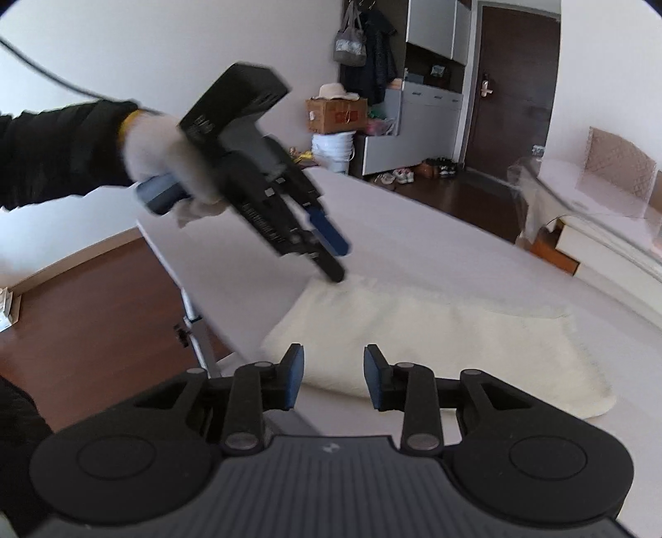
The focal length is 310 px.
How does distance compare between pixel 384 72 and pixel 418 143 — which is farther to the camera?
pixel 418 143

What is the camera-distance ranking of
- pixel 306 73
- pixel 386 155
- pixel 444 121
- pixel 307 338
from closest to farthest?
pixel 307 338 < pixel 306 73 < pixel 386 155 < pixel 444 121

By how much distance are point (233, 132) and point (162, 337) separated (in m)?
1.146

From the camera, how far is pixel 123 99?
1.193 meters

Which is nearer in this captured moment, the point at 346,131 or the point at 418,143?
the point at 346,131

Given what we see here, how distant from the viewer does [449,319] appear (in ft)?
0.859

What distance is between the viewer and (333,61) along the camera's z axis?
1950 millimetres

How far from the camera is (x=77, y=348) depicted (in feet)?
3.267

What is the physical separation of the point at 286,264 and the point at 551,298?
322 millimetres

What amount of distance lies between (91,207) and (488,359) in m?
2.022

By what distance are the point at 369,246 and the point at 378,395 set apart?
29.0 centimetres

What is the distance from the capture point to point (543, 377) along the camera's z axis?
0.210 m

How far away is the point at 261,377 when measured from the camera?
0.300ft

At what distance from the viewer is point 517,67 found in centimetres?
226.4

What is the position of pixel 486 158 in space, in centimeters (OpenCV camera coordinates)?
(180.0, -140.2, 304.7)

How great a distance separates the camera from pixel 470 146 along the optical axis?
3143mm

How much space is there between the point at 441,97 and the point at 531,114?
105.2cm

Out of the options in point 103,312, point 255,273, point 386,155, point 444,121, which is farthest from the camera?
point 444,121

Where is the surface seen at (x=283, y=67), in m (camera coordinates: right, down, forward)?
(-0.335, -1.461, 1.736)

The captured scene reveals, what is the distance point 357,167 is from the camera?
2322mm

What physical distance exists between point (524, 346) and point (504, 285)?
0.333ft

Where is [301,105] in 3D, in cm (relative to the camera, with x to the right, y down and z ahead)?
(-21.9, -127.3, 199.2)

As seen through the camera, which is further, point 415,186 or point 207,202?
point 415,186
